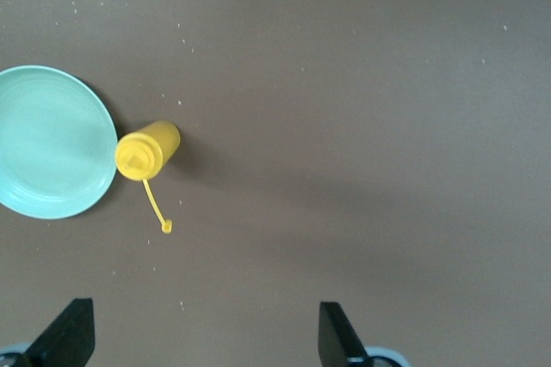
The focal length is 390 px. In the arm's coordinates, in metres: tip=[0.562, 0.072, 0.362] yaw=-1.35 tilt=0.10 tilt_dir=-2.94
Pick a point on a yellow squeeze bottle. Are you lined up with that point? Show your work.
Yellow squeeze bottle: at (143, 150)
Going straight down, the gripper lands at: (225, 157)
Error right in the picture ≈ -0.073 m
Error up in the picture ≈ 0.035 m
Picture right, in the arm's axes = (cos(yaw), sin(yaw)) = (cos(-1.35), sin(-1.35)) = (0.219, -0.976)
Picture up, in the arm's axes = (-sin(yaw), cos(yaw)) = (0.976, 0.219)
Move = error right * picture right + error up * picture up = -0.073 * (0.219, -0.976) + 0.035 * (0.976, 0.219) = (0.018, 0.079) m
New position = tip + move = (0.562, 0.072) + (0.018, 0.079) = (0.580, 0.151) m
Length of the move = sqrt(0.018^2 + 0.079^2) = 0.081 m
Lined up (within 0.02 m)? 0.081 >= 0.02, so no
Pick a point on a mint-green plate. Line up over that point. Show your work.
Mint-green plate: at (41, 138)
Going straight down, the gripper lands at: (225, 157)
Error right in the picture ≈ -0.243 m
Error up in the picture ≈ 0.029 m
Picture right, in the arm's axes = (cos(yaw), sin(yaw)) = (cos(-1.35), sin(-1.35)) = (0.219, -0.976)
Picture up, in the arm's axes = (-sin(yaw), cos(yaw)) = (0.976, 0.219)
Move = error right * picture right + error up * picture up = -0.243 * (0.219, -0.976) + 0.029 * (0.976, 0.219) = (-0.025, 0.244) m
New position = tip + move = (0.562, 0.072) + (-0.025, 0.244) = (0.537, 0.316) m
Length of the move = sqrt((-0.025)^2 + 0.244^2) = 0.245 m
Lined up to begin with (within 0.02 m)? 0.245 >= 0.02, so no
